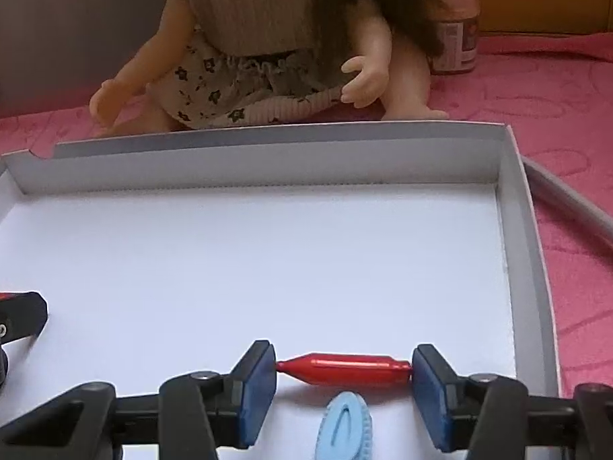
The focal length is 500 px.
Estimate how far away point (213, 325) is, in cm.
19.8
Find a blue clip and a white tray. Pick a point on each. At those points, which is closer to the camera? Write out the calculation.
Blue clip: pixel (342, 446), depth ≈ 14.4 cm
White tray: pixel (167, 252), depth ≈ 23.0 cm
Comparison: 14.4 < 23.0
Answer: blue clip
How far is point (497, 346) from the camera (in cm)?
17.5
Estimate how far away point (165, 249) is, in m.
0.232
